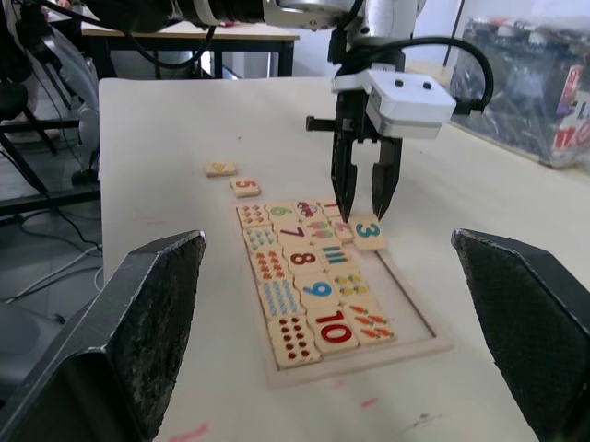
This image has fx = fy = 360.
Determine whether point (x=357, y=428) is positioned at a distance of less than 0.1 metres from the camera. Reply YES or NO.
NO.
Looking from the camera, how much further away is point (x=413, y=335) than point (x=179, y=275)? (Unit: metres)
0.166
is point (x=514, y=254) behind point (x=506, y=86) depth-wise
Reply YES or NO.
NO.
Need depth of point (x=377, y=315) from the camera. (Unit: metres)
0.258
